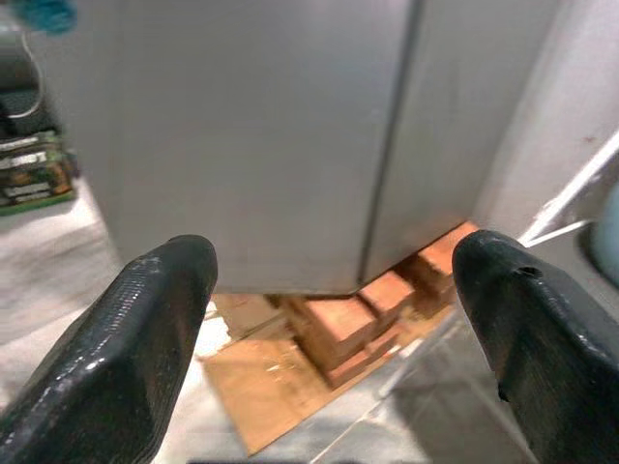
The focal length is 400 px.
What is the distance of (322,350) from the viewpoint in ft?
2.593

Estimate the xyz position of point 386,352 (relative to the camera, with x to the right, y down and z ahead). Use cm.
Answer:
(17.5, 27.8, 90.7)

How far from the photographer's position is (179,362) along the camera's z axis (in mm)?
77

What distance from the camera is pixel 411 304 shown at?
96.1cm

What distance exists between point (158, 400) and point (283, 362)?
0.853 metres

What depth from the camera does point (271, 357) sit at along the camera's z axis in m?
0.891

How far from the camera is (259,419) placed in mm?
796

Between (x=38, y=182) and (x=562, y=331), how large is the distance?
4.713 feet

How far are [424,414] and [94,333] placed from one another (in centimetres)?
87.3

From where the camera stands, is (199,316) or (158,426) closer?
(158,426)

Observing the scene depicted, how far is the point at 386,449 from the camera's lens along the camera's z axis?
2.495ft

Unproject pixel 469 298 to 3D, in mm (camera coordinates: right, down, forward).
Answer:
(38, 16, 94)

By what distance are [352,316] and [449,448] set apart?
1.065 feet

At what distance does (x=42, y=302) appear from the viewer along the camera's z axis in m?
1.008

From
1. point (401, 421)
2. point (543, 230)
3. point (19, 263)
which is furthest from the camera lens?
point (19, 263)

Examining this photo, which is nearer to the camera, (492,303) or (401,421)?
(492,303)

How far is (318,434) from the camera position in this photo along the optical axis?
77.7 centimetres

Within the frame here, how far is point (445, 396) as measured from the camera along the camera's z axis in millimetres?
833

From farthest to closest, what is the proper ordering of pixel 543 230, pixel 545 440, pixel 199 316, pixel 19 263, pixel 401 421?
pixel 19 263 > pixel 401 421 > pixel 543 230 > pixel 199 316 > pixel 545 440

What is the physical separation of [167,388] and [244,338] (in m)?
0.890

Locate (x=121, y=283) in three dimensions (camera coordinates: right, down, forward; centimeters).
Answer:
(-3.3, 0.9, 6.9)

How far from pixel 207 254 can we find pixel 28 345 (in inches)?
42.00

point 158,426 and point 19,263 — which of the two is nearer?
point 158,426
